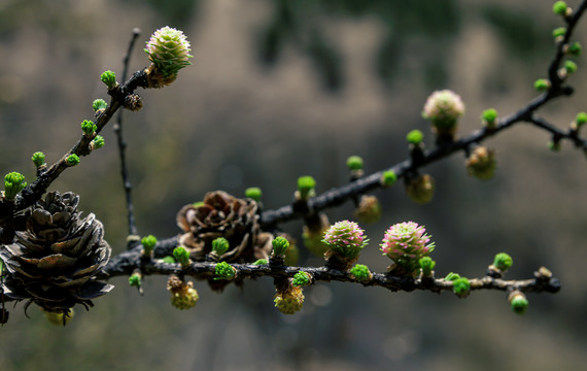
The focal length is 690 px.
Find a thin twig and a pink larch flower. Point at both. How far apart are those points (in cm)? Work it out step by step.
Thin twig: pixel (124, 143), depth ≈ 18.6 cm
Pink larch flower: pixel (407, 244), depth ≈ 14.3 cm
Offset across the image ≈ 7.4 cm
Depth offset = 18.6 - 14.3 = 4.3 cm
Distance = sqrt(offset across the image^2 + depth offset^2) = sqrt(7.4^2 + 4.3^2) = 8.6 cm
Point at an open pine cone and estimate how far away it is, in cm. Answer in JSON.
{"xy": [225, 226], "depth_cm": 17.4}
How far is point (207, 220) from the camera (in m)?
0.177
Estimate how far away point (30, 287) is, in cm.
14.6
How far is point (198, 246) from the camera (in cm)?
17.3
